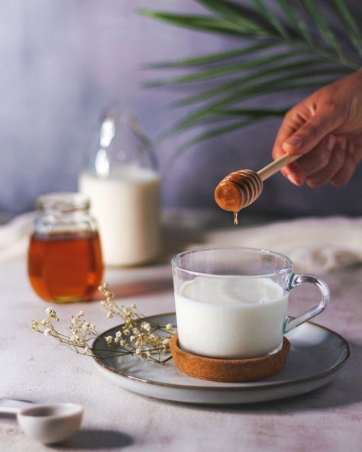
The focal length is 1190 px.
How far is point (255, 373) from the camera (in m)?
0.895
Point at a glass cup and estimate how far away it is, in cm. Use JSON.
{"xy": [236, 301], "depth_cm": 91.4}
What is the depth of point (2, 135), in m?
1.624
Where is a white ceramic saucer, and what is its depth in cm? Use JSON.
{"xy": [180, 387], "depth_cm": 86.0}
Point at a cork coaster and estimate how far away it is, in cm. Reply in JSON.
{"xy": [229, 365], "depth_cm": 89.0}
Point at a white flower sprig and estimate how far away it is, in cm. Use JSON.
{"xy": [122, 340], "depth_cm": 93.7}
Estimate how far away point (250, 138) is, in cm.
156.9
